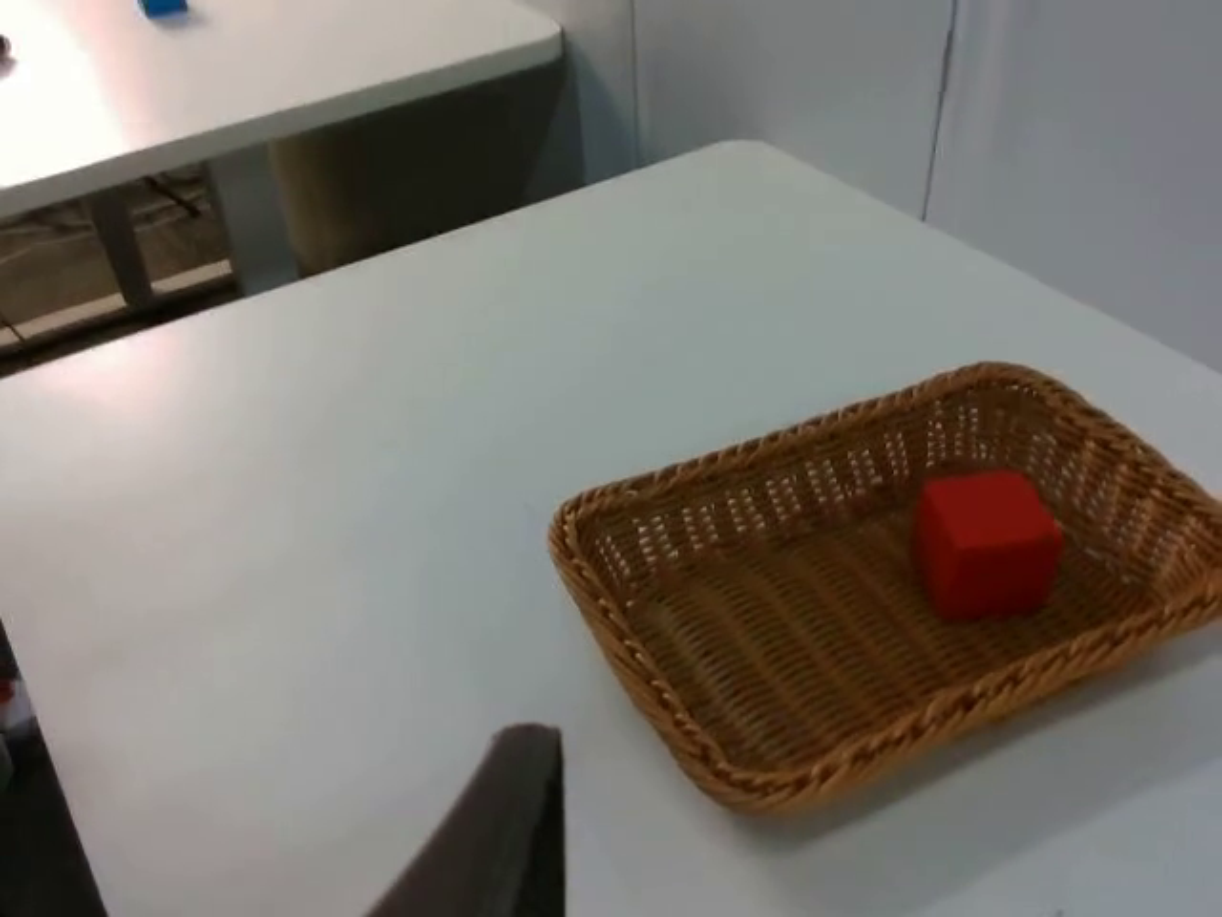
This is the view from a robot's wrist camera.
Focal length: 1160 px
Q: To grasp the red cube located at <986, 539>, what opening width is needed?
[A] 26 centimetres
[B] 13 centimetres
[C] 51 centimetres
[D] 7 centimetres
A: [D]
